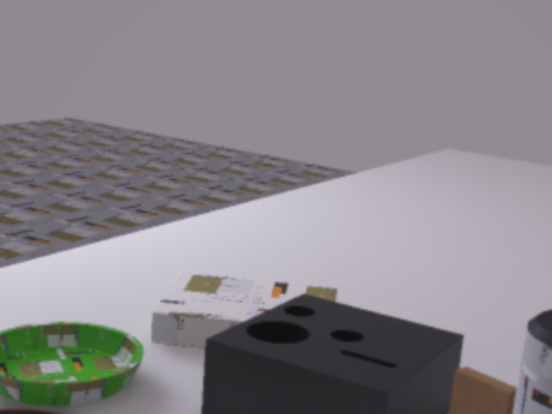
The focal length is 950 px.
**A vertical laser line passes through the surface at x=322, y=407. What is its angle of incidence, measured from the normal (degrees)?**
90

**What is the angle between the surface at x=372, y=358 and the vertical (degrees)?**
90

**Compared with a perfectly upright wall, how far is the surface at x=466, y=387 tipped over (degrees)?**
0

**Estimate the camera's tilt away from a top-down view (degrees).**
77

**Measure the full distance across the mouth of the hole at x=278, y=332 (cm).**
4.2

